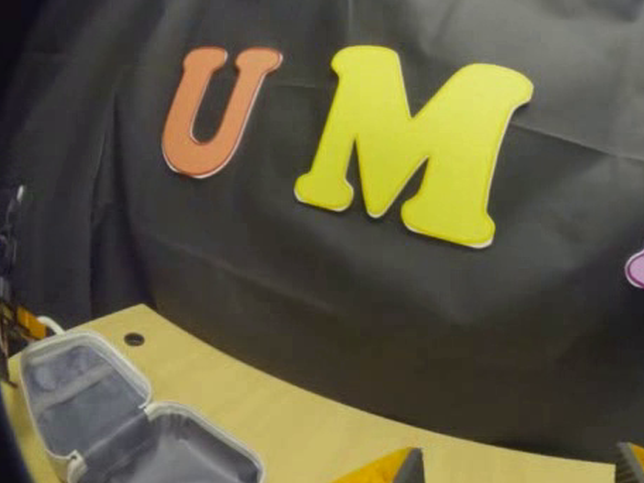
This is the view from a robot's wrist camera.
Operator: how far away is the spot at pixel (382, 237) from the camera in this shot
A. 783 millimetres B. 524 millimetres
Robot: A. 783 millimetres
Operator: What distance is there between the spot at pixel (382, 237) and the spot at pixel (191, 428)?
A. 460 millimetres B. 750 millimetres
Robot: A. 460 millimetres
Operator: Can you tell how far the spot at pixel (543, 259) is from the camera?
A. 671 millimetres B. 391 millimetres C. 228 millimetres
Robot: A. 671 millimetres
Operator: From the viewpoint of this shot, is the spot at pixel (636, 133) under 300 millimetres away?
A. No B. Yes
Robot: A. No
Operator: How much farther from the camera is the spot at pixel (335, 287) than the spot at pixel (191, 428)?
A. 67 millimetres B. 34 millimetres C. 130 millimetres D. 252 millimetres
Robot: D. 252 millimetres
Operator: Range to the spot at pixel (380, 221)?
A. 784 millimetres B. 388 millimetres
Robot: A. 784 millimetres
